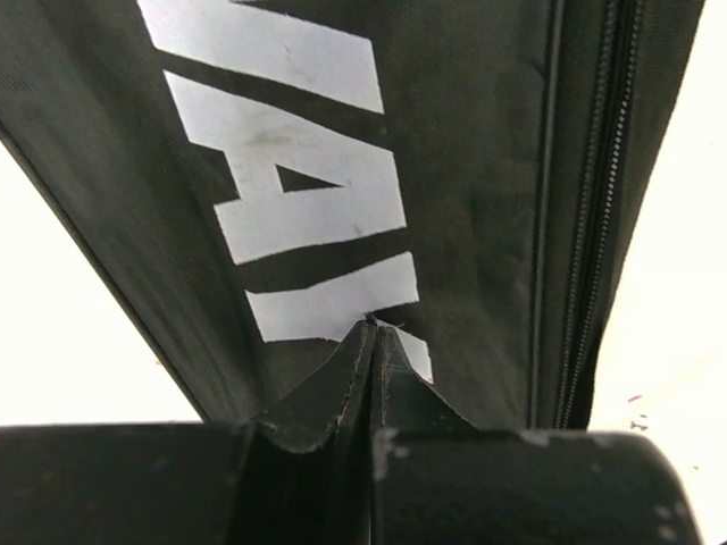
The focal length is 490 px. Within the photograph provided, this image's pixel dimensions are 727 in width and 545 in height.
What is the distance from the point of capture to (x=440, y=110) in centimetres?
12.0

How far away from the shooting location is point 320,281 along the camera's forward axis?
144 millimetres

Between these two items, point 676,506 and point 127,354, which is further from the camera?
point 127,354

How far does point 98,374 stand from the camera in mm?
161

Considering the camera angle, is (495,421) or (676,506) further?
(495,421)

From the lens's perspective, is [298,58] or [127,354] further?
[127,354]

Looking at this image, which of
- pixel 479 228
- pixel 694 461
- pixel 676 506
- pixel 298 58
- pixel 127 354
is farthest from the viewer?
pixel 694 461

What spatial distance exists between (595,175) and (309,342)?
96 millimetres

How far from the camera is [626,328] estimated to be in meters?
0.158

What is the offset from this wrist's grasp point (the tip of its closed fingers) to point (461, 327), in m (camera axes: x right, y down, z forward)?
(0.027, -0.001, 0.004)

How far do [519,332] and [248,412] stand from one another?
9.5cm

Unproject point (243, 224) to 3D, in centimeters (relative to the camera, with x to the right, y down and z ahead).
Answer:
(-3.2, -1.3, 13.5)

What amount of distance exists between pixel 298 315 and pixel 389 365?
0.051m

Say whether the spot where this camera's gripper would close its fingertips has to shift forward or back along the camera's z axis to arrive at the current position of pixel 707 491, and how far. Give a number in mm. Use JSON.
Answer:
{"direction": "forward", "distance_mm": 57}

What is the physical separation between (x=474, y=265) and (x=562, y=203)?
0.098 feet

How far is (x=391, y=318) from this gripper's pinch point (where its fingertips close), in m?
0.007

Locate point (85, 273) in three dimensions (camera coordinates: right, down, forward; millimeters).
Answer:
(-78, 0, 142)

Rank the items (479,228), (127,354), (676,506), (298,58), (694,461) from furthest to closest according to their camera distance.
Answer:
(694,461), (127,354), (479,228), (298,58), (676,506)

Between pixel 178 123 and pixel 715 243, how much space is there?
156 millimetres

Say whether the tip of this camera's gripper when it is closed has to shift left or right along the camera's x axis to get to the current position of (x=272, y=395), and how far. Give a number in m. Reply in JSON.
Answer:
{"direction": "left", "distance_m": 0.034}

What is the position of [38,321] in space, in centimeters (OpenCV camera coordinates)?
(-9.6, 1.5, 15.0)

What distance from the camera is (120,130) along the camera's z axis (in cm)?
12.2

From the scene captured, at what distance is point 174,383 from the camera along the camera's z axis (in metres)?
0.163

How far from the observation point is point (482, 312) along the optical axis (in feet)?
0.495

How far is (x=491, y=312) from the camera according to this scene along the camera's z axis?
15.1 cm

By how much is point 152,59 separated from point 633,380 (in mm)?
179

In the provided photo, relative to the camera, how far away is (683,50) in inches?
4.48
